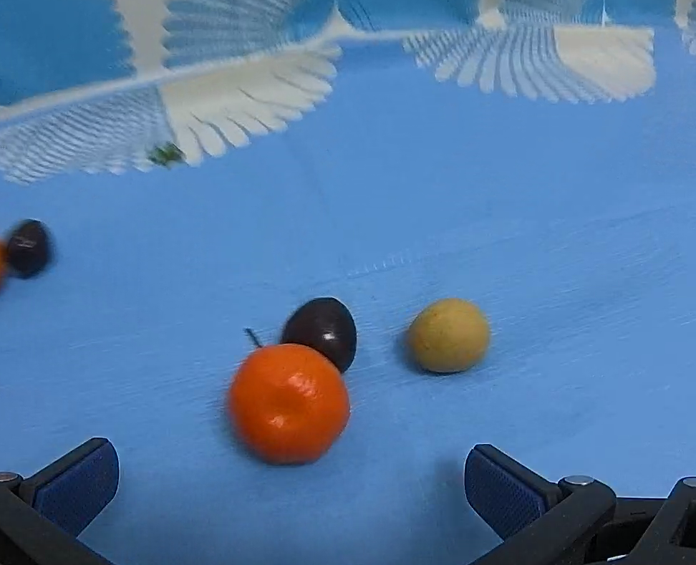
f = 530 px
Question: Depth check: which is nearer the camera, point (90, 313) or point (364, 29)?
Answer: point (90, 313)

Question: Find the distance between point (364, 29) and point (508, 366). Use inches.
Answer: 13.0

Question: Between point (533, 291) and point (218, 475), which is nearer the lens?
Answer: point (218, 475)

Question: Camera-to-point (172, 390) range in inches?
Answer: 7.2

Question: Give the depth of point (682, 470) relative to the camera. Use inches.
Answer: 6.0

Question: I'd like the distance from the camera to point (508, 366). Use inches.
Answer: 7.4

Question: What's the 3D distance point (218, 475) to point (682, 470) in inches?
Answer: 6.3

